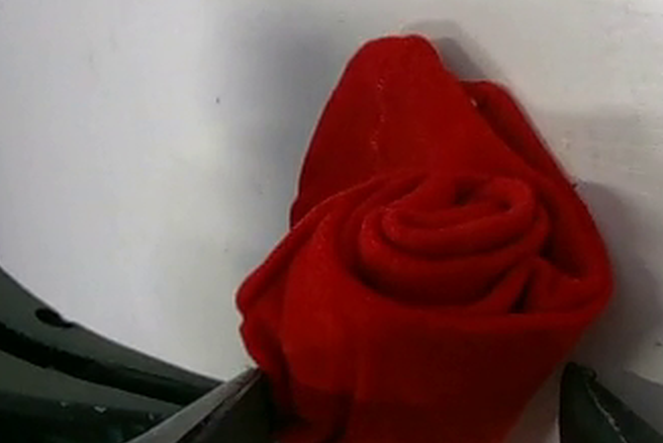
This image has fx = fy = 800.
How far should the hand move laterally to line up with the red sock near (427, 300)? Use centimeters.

Right by 0.3 centimeters

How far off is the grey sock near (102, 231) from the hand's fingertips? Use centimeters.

This image doesn't seem to have a grey sock in it.

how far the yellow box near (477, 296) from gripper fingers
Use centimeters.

There isn't a yellow box in this view.

